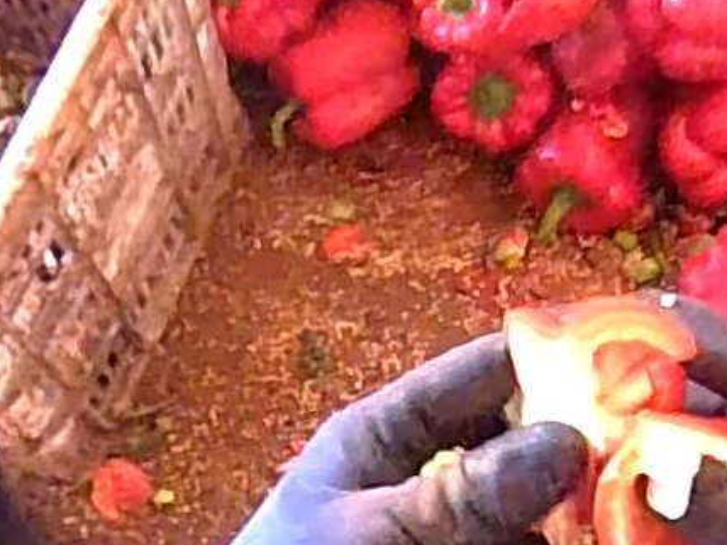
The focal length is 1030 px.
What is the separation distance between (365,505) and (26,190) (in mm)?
317

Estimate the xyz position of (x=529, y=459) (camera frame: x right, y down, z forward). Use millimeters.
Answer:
(46, 52, 279)

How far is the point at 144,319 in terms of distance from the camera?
2.543 feet

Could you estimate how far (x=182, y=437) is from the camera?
0.76 meters

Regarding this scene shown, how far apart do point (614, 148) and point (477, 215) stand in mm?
133

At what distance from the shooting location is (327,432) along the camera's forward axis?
31.5cm

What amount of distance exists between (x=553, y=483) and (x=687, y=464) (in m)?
0.04

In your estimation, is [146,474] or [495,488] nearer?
[495,488]

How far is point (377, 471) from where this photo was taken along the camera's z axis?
1.002 ft

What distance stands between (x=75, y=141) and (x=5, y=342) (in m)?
0.12

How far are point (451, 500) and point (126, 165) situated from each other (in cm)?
43.1

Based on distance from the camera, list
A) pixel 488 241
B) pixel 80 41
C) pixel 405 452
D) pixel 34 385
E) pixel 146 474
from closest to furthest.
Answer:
pixel 405 452 < pixel 80 41 < pixel 34 385 < pixel 146 474 < pixel 488 241

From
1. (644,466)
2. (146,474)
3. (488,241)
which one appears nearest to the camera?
(644,466)

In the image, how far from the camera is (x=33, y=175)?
534mm

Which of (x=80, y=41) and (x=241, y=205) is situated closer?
(x=80, y=41)

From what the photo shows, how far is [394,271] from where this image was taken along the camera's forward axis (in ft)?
2.68

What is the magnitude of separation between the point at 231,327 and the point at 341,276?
0.310 ft

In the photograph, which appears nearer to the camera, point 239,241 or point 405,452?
point 405,452

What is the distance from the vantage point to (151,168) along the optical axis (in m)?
0.70

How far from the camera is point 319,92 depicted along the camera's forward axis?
2.771 ft

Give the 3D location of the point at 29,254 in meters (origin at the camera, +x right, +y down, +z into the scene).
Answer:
(-0.179, -0.009, 0.570)

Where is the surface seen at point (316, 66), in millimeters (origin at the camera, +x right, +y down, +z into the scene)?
(-37, -163, 837)

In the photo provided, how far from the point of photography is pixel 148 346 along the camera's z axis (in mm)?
782
